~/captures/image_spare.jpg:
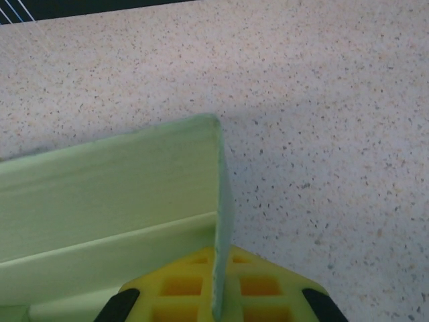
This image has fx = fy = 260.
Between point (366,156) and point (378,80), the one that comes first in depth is point (366,156).
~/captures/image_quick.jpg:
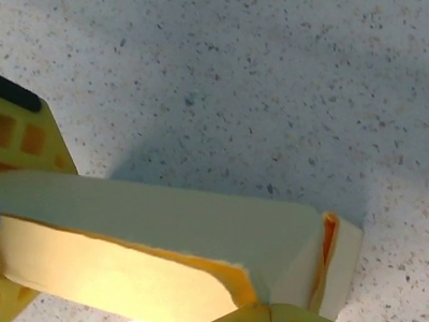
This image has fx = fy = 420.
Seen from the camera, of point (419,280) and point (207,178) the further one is point (207,178).
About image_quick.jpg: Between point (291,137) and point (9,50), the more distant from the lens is point (9,50).
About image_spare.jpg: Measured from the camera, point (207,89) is 27 cm away.
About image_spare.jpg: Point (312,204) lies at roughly 20 cm from the camera.
